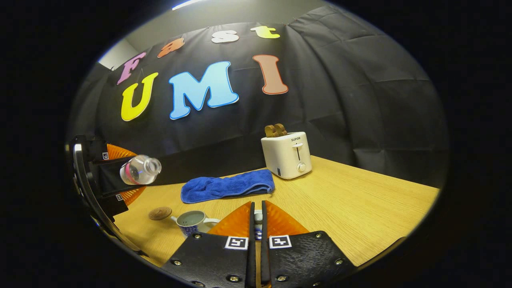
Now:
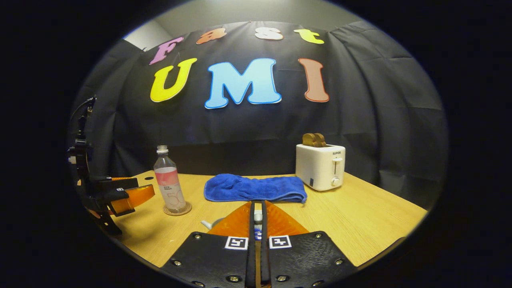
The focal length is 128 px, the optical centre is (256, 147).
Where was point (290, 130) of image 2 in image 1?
[253, 126]
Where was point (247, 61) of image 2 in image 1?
[204, 67]
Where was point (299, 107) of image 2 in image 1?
[259, 103]
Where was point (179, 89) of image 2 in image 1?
[145, 105]
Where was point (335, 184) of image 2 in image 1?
[303, 169]
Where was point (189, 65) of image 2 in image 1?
[152, 80]
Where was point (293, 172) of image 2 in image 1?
[264, 165]
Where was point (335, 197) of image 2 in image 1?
[304, 183]
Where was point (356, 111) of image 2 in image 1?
[318, 96]
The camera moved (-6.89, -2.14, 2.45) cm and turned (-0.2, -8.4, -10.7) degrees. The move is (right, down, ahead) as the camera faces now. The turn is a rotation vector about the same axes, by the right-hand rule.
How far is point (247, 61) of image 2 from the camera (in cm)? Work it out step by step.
Match in image 1: (204, 67)
Lens distortion: too large to triangulate
Depth: about 57.5 cm
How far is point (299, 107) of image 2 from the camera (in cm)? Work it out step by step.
Match in image 1: (259, 103)
Lens distortion: too large to triangulate
Depth: about 59.9 cm
